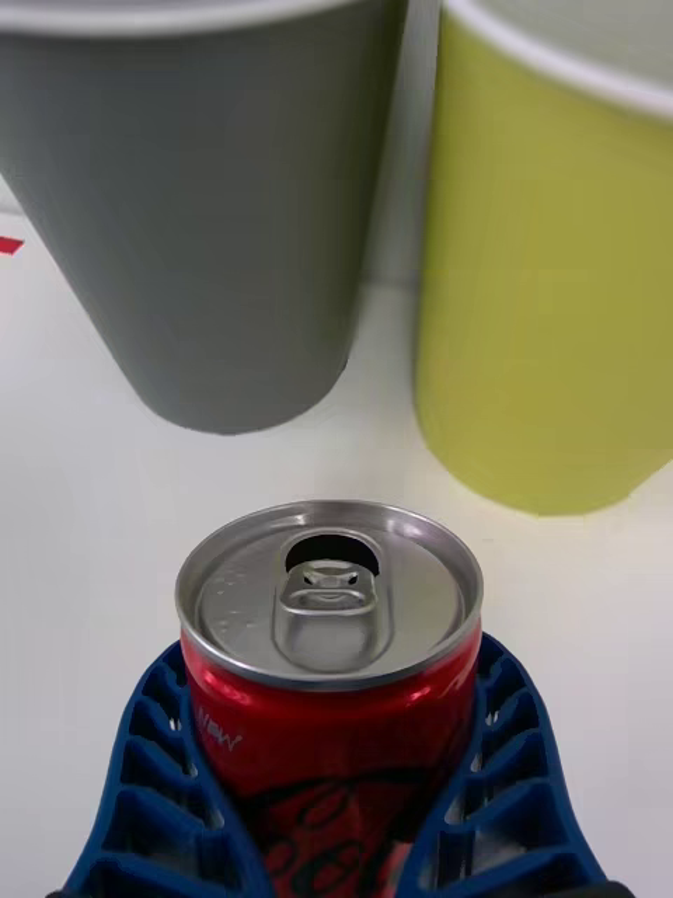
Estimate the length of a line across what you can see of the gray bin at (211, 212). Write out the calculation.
Physical size: about 15.3 cm
Opposite edges: (27, 217), (369, 217)
Apparent size = 369 - 27 = 342 px
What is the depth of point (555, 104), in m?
0.142
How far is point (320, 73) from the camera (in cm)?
17.8
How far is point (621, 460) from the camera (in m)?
0.262
